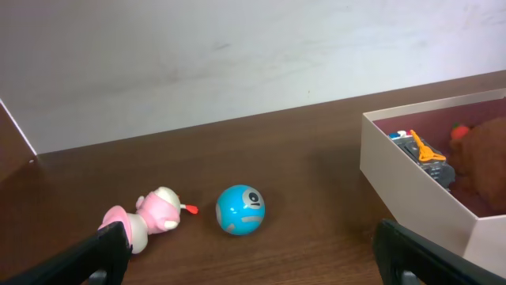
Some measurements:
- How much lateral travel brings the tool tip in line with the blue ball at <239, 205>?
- left: 1.5 cm
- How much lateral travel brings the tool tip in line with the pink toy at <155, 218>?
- left: 12.3 cm
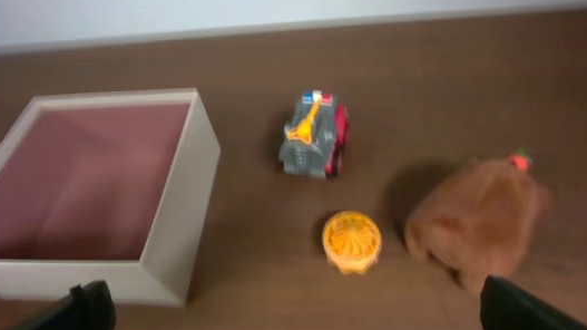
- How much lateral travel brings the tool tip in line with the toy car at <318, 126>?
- right: 2.9 cm
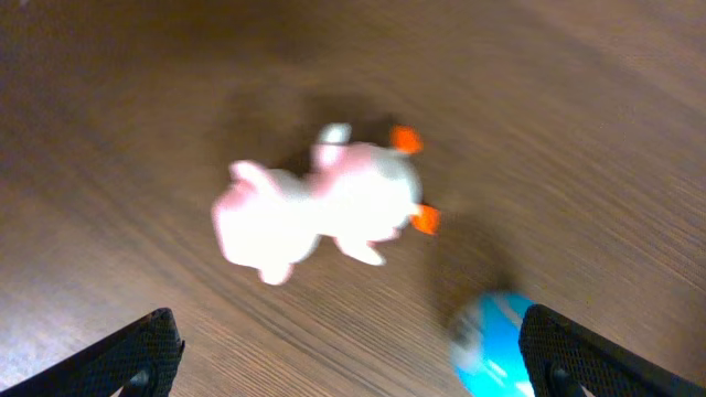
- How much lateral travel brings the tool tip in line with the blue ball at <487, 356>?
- right: 6.5 cm
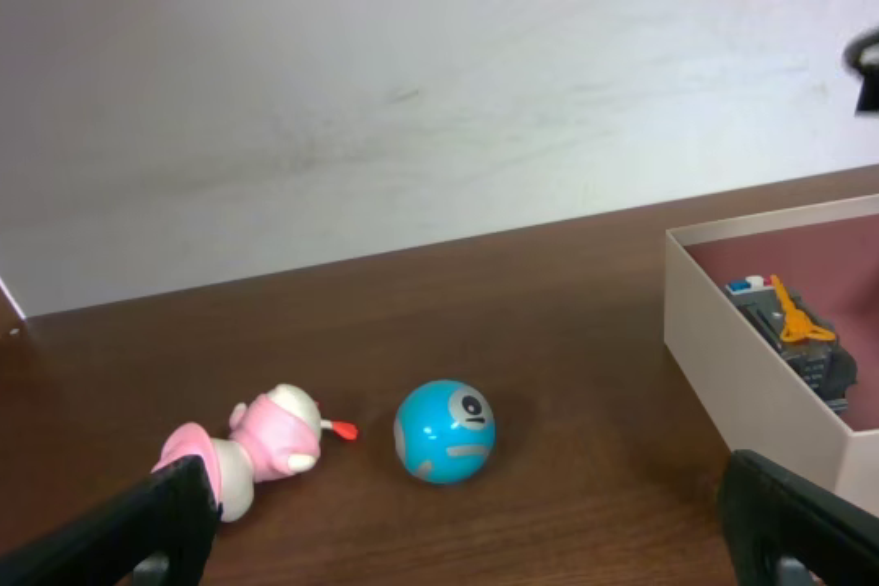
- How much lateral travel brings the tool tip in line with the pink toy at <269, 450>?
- left: 12.3 cm
